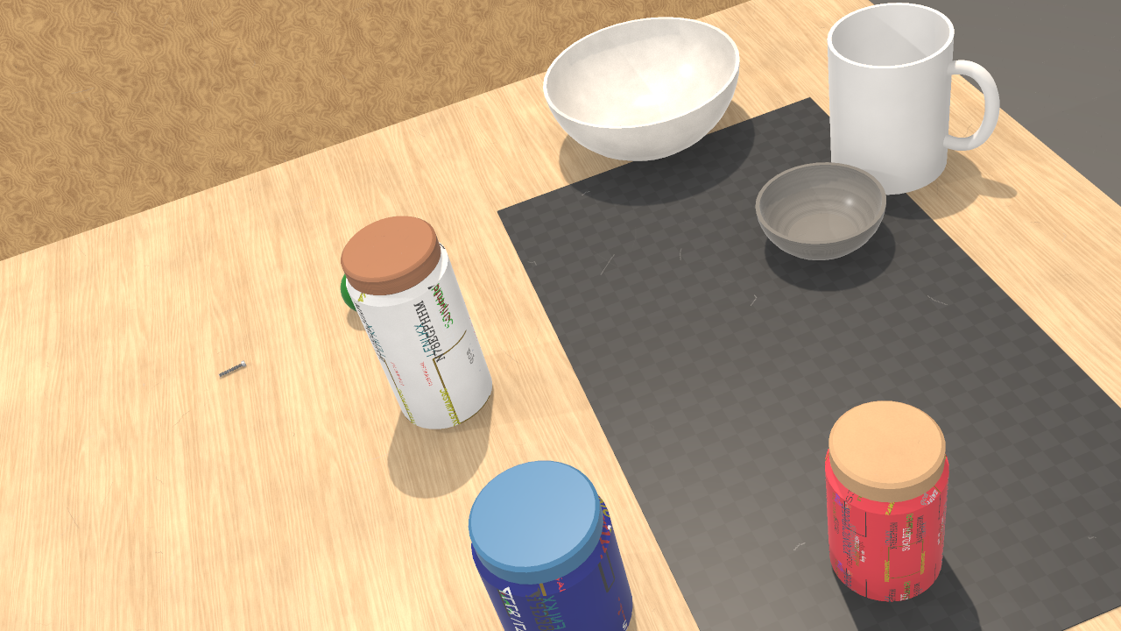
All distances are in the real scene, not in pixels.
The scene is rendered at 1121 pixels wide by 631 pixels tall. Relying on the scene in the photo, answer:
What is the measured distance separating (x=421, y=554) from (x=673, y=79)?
0.50 m

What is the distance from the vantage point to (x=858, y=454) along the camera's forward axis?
55.0 cm

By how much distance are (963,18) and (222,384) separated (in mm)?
2218

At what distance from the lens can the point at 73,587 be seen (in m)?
0.73

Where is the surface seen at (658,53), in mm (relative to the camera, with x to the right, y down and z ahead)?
(88, -235, 987)

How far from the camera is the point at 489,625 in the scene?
64.7cm

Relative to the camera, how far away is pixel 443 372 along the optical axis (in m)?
0.72

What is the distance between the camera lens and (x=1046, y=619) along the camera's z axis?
0.58 m

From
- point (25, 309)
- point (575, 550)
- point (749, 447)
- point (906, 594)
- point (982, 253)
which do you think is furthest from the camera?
point (25, 309)

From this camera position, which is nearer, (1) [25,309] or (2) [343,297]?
(2) [343,297]

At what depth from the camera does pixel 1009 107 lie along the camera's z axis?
2.29m

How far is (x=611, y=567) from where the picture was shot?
0.58 meters

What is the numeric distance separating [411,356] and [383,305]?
0.05m

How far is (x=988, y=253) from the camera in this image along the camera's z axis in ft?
2.57

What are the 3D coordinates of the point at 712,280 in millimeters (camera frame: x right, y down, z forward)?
(113, -26, 817)

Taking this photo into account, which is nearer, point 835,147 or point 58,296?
point 835,147

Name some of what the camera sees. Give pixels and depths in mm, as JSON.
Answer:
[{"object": "bowl", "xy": [644, 87], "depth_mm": 994}]

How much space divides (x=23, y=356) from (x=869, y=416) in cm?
69.9
